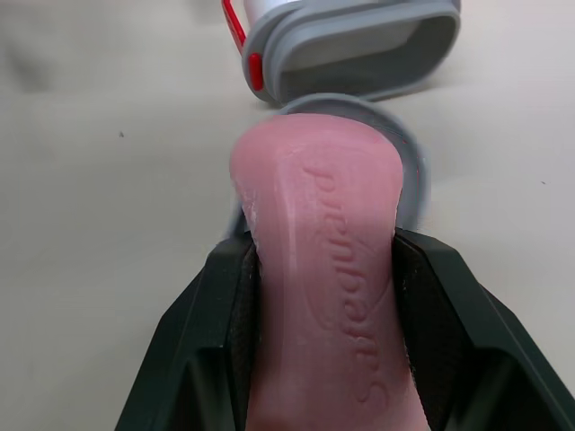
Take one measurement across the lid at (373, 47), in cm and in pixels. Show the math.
Real span ≈ 7.8 cm
Edge pixels: (242, 54), (452, 44)
Span in pixels = √((452 - 242)² + (54 - 44)²) = 210 px
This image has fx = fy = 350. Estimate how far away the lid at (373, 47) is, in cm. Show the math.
Depth = focal length × real span / span in pixels = 350 × 7.8 / 210 = 13.0 cm
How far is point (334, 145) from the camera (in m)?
0.091
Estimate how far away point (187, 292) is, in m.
0.066
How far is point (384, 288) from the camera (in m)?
0.079
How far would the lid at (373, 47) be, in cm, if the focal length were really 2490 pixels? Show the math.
Depth = focal length × real span / span in pixels = 2490 × 7.8 / 210 = 92.5 cm
